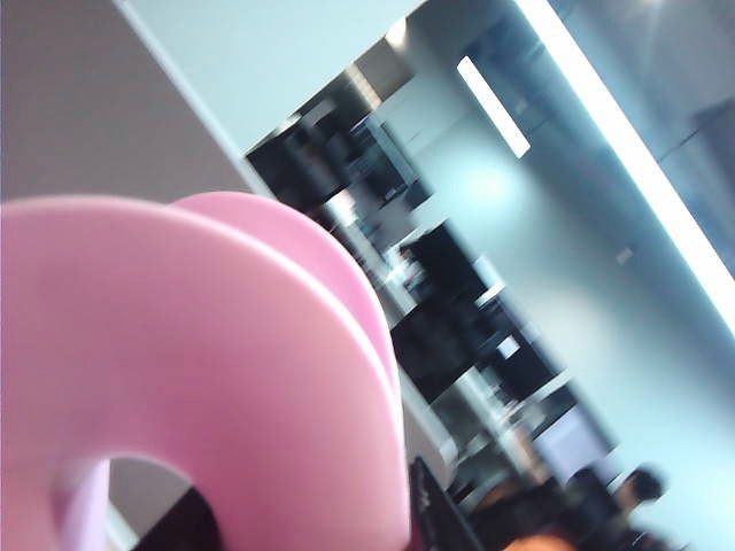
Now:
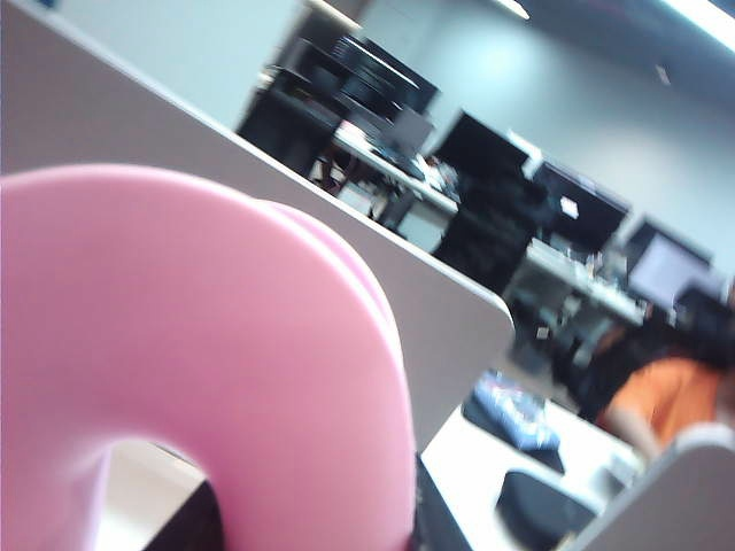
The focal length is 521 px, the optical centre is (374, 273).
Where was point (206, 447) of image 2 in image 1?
moved
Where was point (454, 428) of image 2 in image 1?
hidden
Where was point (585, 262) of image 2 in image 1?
[505, 405]
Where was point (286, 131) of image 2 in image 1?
[285, 177]
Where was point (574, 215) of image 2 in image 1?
[507, 354]
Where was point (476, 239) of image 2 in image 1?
[417, 344]
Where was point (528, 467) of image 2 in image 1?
out of view
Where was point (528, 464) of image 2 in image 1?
out of view
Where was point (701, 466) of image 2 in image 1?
out of view
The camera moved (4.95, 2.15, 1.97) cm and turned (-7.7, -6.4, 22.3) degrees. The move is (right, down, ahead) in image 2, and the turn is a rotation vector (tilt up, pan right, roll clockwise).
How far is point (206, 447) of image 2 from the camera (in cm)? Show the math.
In image 1: it moved, so can't triangulate
Estimated depth ≈ 8.6 cm
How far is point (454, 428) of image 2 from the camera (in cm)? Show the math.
In image 1: hidden, so can't triangulate
Estimated depth ≈ 94.8 cm
